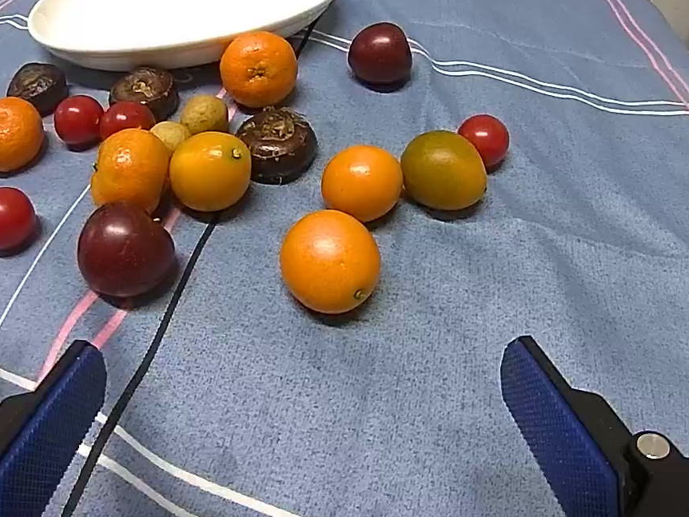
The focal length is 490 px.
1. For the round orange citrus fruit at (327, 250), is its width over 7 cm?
nope
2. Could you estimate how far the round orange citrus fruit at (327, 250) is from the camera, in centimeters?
The depth is 17.5 cm.
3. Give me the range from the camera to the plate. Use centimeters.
About 39.6 cm from the camera.
